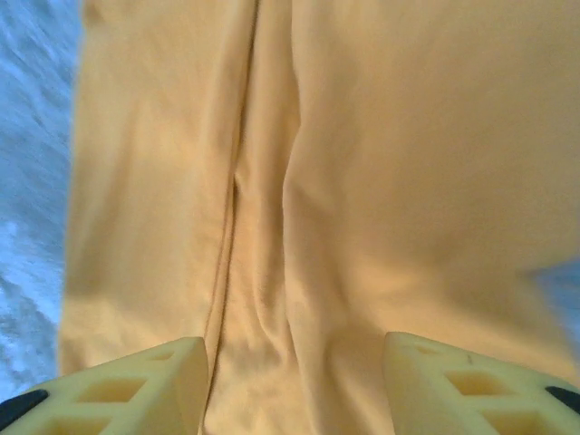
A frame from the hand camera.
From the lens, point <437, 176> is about 13.3cm away.
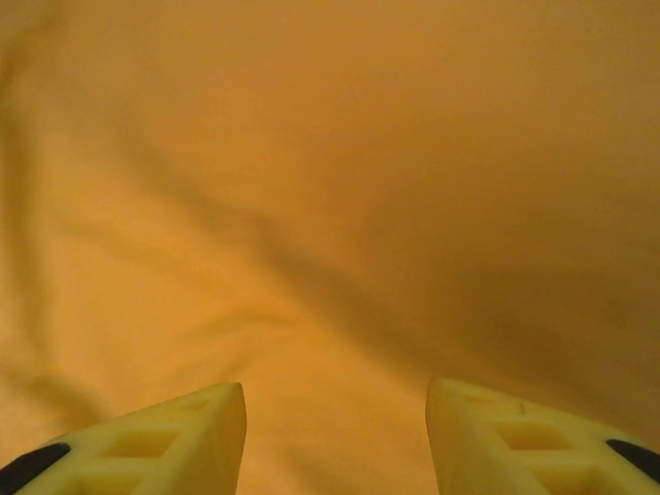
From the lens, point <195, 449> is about 6.4cm away.
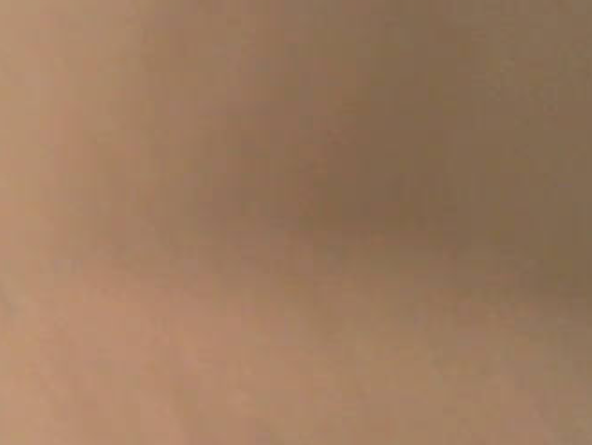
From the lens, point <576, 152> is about 13.0cm away.
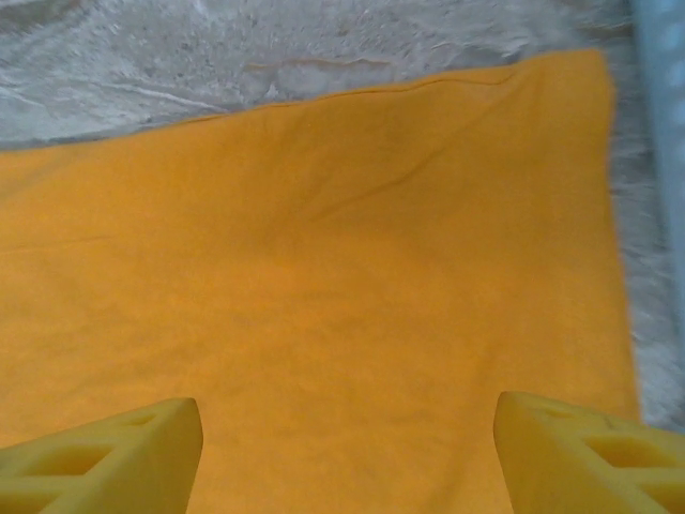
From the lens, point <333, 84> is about 18.6cm away.
